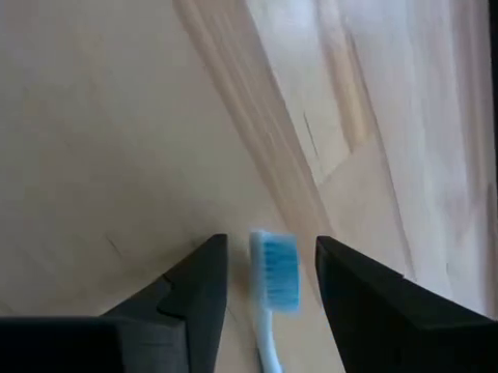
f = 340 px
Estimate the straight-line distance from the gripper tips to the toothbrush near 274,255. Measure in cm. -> Looks like 0.7 cm.
